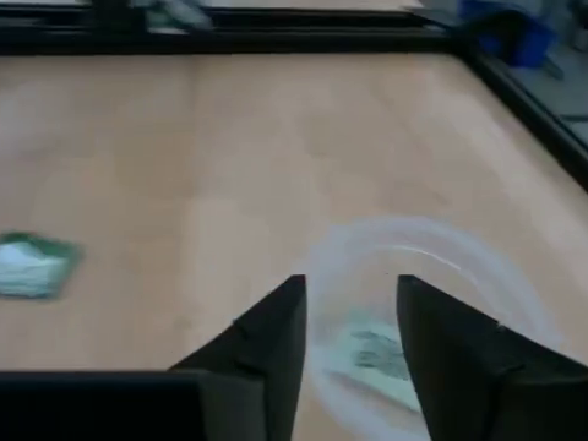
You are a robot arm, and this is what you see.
Prompt: Depth to the round cup seen at x=466, y=262, please.
A: 23 centimeters B: 12 centimeters C: 43 centimeters D: 7 centimeters
Response: A

Prompt: What's the distance from my viewpoint to point x=177, y=179?
A: 27 centimeters B: 6 centimeters C: 12 centimeters
Response: A

Prompt: Need depth of point x=203, y=217 from the camera.
A: 46 centimeters B: 7 centimeters C: 24 centimeters D: 13 centimeters
Response: C

Prompt: Give me the range from the camera to point x=386, y=195.
A: 44 centimeters B: 116 centimeters C: 71 centimeters D: 27 centimeters
Response: D

Prompt: Along the viewing direction, how far away is point x=549, y=240?
A: 14 centimeters B: 25 centimeters C: 8 centimeters D: 5 centimeters
Response: B

Prompt: Any idea how far the round cup seen at x=466, y=262 is from point x=515, y=213?
A: 6 centimeters B: 4 centimeters
Response: A

Prompt: Would you say point x=515, y=213 sits under 20 centimeters away from the camera?
A: No B: Yes
Response: A

